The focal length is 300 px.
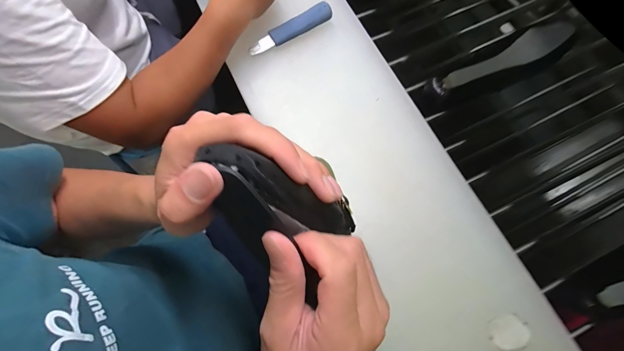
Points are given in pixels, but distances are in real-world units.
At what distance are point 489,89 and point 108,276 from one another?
0.616 meters

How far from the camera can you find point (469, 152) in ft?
1.688

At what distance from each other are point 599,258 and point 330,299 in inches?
20.50

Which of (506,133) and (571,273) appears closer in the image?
(571,273)

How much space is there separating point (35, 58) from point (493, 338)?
0.615 meters

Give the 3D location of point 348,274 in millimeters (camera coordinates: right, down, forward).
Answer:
(21, 57, 170)

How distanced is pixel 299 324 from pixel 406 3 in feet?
2.340

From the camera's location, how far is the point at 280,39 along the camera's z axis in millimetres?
496

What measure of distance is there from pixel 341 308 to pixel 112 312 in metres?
0.197

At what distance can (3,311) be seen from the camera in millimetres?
177

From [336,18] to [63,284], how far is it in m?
0.523

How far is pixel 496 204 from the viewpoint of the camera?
0.484 meters

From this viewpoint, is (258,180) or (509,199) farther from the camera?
(509,199)

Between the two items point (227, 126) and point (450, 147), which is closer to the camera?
point (227, 126)

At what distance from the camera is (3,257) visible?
203mm

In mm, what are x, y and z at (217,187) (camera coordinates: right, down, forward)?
(-53, 7, 166)

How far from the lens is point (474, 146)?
517mm

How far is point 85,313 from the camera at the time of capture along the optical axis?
21.9cm

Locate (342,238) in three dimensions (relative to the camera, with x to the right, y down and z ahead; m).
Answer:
(0.020, 0.042, 0.200)

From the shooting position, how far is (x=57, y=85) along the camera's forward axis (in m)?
0.336

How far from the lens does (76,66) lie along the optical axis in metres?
0.341

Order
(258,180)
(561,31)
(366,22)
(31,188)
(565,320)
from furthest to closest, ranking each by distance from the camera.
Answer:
(366,22) → (561,31) → (565,320) → (31,188) → (258,180)

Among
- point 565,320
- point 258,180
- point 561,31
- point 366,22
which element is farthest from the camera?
point 366,22
